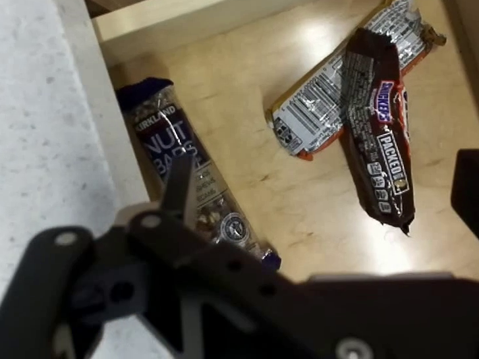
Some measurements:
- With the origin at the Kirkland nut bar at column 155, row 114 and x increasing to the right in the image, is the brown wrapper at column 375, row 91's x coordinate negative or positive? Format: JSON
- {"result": "positive"}
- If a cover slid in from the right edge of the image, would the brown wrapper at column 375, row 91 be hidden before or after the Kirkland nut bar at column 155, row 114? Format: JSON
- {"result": "before"}
